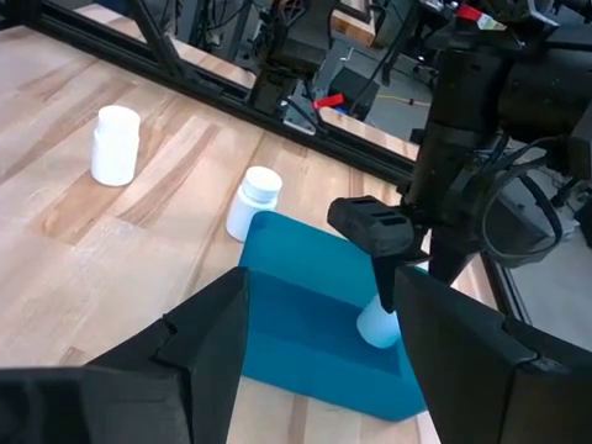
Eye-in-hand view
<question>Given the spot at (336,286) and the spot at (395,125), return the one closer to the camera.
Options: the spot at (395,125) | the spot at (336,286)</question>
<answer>the spot at (336,286)</answer>
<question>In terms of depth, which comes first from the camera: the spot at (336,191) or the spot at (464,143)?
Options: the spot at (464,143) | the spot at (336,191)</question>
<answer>the spot at (464,143)</answer>
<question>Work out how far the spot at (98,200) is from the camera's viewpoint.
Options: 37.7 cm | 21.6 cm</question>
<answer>37.7 cm</answer>
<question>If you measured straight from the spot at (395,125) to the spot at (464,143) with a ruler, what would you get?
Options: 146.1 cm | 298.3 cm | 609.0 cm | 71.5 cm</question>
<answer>298.3 cm</answer>
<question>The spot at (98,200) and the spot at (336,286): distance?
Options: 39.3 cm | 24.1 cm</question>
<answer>24.1 cm</answer>
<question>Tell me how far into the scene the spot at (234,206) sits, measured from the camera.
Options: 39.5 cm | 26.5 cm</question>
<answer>39.5 cm</answer>
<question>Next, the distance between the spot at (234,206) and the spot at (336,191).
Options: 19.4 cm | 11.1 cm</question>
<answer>19.4 cm</answer>
